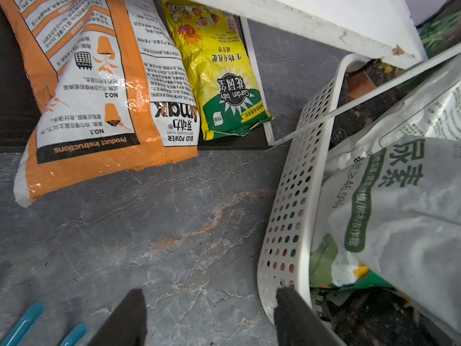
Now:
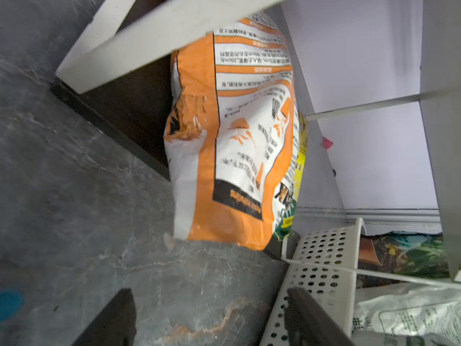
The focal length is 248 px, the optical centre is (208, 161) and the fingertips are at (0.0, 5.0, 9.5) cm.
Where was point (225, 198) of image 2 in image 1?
[51, 156]
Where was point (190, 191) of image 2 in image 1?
[22, 168]
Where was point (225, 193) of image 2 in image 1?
[48, 154]
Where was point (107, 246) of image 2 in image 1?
[65, 217]
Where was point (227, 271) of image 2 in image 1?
[202, 184]
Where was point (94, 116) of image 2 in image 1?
out of view
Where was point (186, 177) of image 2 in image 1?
[21, 160]
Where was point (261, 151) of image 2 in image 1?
[87, 100]
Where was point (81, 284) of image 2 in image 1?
[57, 245]
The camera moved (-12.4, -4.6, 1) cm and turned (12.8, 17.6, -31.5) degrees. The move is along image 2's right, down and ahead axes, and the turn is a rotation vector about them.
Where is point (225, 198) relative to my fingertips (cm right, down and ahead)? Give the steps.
Match in image 1: (51, 156)
Lens distortion: small
Without the rotation = (51, 156) rotated by (-12.8, -17.6, 31.5) degrees = (-57, 88)
Shift in x = -57 - 225 = -282 px
Pixels from centre = -57 - 208 = -265 px
Depth = (focal length * move right - pixels from centre * move ahead) / shift = (248 * (-12.4) - (-265) * 1) / (-282) = (-3075.2 - (-265)) / (-282) = -2810.2 / (-282) = 10.0 cm
Right of the camera = (x - centre x) * depth / focal length = (225 - 208) * 10.0 / 248 = 0.7 cm
Down from the camera = (y - centre y) * depth / focal length = (198 - 161) * 10.0 / 248 = 1.5 cm
Offset = (right, down, depth) - fingertips = (0.7, 1.5, 10.0) - (0.0, 5.0, 9.5) = (0.7, -3.5, 0.5) cm
Between the fingers? no
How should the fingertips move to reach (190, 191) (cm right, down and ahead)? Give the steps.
Match in image 1: (22, 168)
Lens distortion: small
Without the rotation = (22, 168) rotated by (-12.8, -17.6, 31.5) degrees = (-109, 76)
Shift in x = -109 - 190 = -299 px
Pixels from centre = -109 - 208 = -317 px
Depth = (focal length * move right - pixels from centre * move ahead) / shift = (248 * (-12.4) - (-317) * 1) / (-299) = (-3075.2 - (-317)) / (-299) = -2758.2 / (-299) = 9.2 cm
Right of the camera = (x - centre x) * depth / focal length = (190 - 208) * 9.2 / 248 = -0.7 cm
Down from the camera = (y - centre y) * depth / focal length = (191 - 161) * 9.2 / 248 = 1.1 cm
Offset = (right, down, depth) - fingertips = (-0.7, 1.1, 9.2) - (0.0, 5.0, 9.5) = (-0.7, -3.9, -0.3) cm
Between the fingers? no
